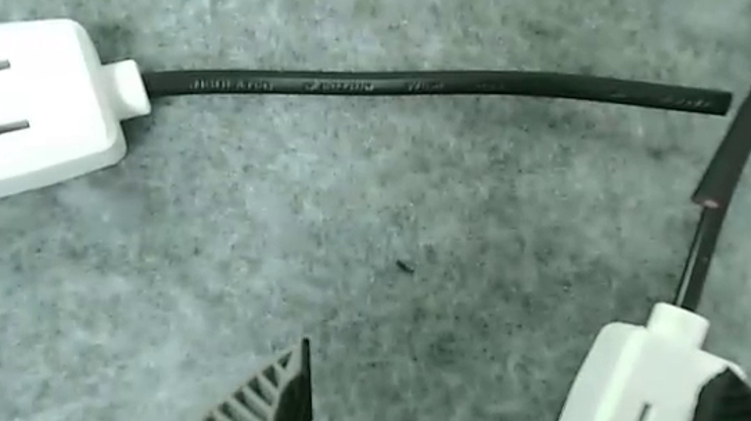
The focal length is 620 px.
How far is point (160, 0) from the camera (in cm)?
14.4
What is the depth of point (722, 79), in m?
0.157
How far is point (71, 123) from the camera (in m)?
0.124
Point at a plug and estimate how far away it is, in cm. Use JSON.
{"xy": [32, 110], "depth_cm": 12.1}
